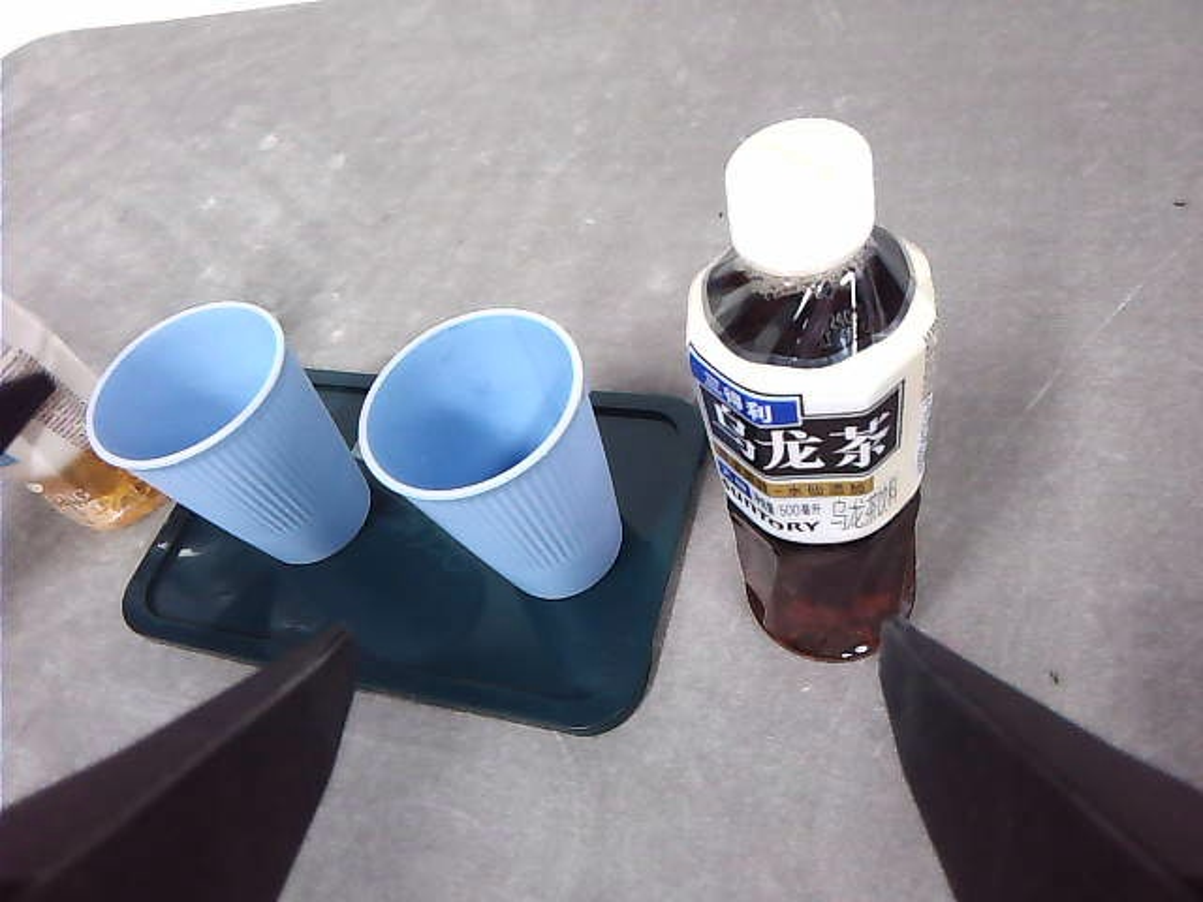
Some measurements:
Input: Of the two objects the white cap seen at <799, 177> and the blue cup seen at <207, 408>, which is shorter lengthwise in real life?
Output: the white cap
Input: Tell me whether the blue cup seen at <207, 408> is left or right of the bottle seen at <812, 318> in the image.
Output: left
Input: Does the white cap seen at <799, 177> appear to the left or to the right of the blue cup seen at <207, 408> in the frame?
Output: right
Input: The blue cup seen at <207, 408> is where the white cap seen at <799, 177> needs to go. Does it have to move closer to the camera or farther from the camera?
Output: farther
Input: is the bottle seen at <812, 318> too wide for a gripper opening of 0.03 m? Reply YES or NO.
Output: YES
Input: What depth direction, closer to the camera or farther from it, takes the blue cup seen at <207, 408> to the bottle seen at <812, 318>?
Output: closer
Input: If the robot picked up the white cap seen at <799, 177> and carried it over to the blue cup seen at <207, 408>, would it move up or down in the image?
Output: down
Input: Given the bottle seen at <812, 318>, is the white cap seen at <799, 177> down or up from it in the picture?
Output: up
